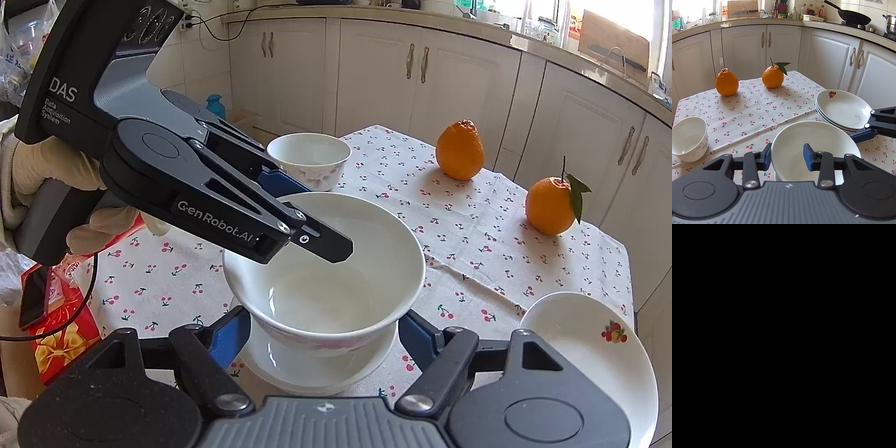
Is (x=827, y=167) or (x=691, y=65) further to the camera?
(x=691, y=65)

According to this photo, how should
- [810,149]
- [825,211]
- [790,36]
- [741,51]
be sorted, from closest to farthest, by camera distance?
[825,211], [810,149], [741,51], [790,36]

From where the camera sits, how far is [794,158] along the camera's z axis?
163mm

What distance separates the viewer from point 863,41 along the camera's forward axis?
637mm

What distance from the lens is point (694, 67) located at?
2.556 ft

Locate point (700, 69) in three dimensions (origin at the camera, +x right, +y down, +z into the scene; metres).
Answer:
(-0.657, -0.335, 0.820)

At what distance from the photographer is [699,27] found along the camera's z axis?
59.6 cm

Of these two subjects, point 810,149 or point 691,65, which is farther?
point 691,65

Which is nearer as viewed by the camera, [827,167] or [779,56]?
[827,167]

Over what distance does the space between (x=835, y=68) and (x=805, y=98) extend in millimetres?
672

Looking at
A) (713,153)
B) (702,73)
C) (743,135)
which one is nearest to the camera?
(713,153)

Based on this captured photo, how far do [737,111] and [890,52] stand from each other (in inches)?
34.07

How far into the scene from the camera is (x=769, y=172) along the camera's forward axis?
8.65 inches

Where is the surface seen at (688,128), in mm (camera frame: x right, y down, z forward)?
(-227, 36, 240)

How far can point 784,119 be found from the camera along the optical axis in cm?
33.9

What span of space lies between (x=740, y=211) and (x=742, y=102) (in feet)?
1.24

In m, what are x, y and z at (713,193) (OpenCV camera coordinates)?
(-0.033, 0.037, 0.044)

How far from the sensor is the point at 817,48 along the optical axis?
1.02 m

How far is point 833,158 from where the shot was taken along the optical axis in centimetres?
9.2

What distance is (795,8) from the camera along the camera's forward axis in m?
1.08

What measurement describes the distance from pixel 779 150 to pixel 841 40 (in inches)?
37.46

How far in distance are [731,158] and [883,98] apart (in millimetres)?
907

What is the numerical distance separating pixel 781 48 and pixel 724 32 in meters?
0.55
